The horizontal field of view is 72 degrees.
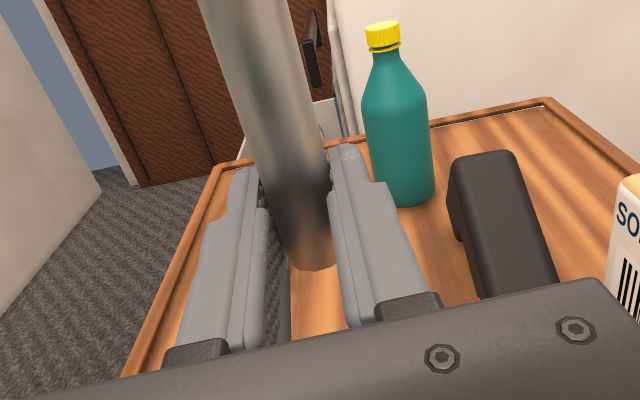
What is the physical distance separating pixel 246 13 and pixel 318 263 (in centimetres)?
7.8

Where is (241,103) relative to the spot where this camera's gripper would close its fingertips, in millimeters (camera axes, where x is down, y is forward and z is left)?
(-23, -36, 15)

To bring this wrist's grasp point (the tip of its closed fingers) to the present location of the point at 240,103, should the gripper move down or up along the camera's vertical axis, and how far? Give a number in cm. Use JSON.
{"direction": "up", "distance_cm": 2.3}

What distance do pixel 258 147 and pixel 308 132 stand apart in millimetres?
15

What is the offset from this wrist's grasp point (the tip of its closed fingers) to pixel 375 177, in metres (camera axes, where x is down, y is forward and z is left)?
(-0.022, 0.340, -0.068)

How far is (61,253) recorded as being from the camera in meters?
2.328

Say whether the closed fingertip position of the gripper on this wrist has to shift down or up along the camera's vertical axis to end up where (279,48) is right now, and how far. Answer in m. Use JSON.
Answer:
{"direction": "up", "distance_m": 0.035}

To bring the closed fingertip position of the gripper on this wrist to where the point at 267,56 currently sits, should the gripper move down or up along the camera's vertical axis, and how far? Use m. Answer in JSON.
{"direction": "up", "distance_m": 0.032}

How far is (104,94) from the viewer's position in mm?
2434

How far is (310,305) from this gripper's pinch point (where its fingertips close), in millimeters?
266

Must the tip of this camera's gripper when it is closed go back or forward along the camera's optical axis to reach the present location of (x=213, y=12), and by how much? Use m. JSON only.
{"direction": "back", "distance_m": 0.048}

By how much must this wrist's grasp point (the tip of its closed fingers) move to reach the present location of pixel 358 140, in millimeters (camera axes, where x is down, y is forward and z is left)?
(-85, 501, -63)

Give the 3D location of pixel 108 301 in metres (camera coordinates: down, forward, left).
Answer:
(0.434, 1.888, 0.905)

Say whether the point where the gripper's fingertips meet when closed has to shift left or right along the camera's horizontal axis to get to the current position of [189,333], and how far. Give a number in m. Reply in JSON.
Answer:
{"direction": "left", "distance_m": 0.020}

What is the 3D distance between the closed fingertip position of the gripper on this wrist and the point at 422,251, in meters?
0.298

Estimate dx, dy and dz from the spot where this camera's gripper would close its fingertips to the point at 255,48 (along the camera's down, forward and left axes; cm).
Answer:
(-3.4, -4.5, 1.0)

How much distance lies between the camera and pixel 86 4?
2.217m

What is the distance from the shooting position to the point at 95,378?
1537mm

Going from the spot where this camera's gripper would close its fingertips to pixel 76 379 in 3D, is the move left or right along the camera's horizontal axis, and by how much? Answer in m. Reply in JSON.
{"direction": "left", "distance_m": 0.851}

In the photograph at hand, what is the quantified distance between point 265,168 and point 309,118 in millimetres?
19
